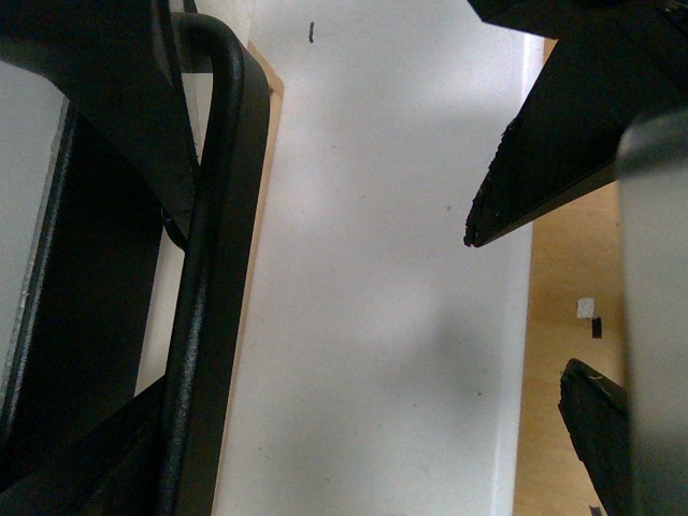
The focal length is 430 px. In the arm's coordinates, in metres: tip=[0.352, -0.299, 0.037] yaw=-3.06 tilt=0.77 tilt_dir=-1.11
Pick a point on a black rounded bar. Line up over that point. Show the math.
Black rounded bar: at (210, 270)
Spot straight below the gripper: (440, 348)
Error right in the image ≈ -0.025 m
Error up in the image ≈ 0.015 m
Image right, in the arm's axes = (cos(yaw), sin(yaw)) = (cos(-3.06), sin(-3.06)) = (-0.997, -0.082)
Image up, in the arm's axes = (-sin(yaw), cos(yaw)) = (0.082, -0.997)
Move = error right × image right + error up × image up = -0.025 × (-0.997, -0.082) + 0.015 × (0.082, -0.997) = (0.026, -0.013) m
Goal = tip + move = (0.352, -0.299) + (0.026, -0.013) = (0.378, -0.312) m
Length of the move = √(0.026² + (-0.013)²) = 0.029 m
Lined up already (within 0.02 m)? 0.029 ≥ 0.02, so no
